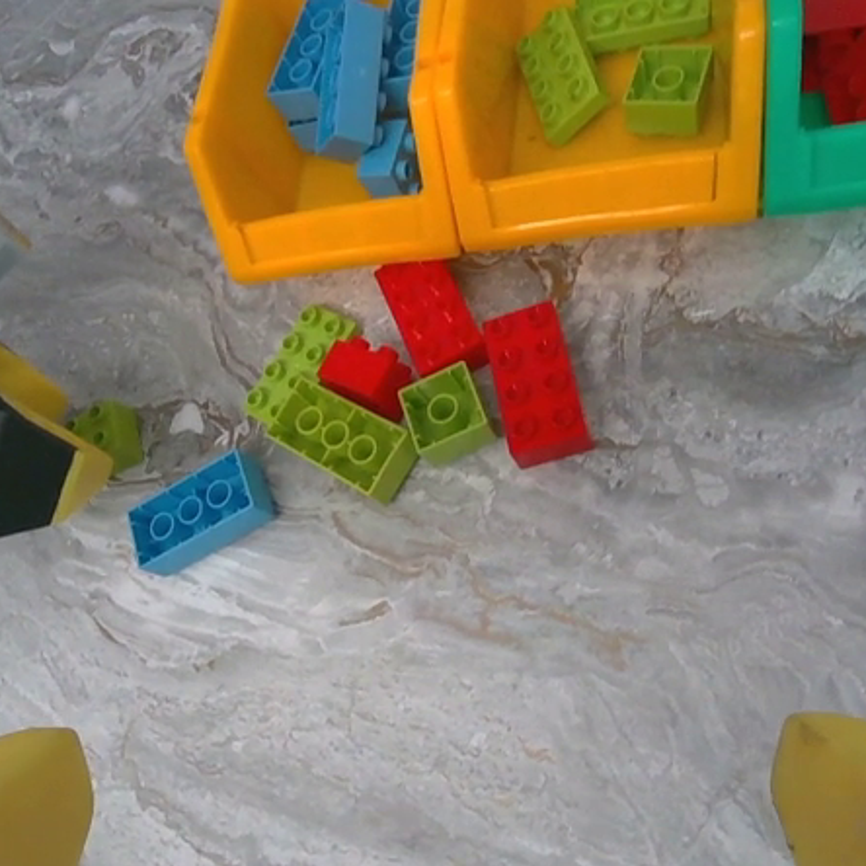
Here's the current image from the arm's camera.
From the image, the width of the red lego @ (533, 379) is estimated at 1.2 inches.
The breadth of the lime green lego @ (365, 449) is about 1.2 inches.
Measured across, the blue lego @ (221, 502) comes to 1.4 inches.
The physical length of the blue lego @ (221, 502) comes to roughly 2.7 inches.
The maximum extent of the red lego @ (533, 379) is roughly 2.6 inches.
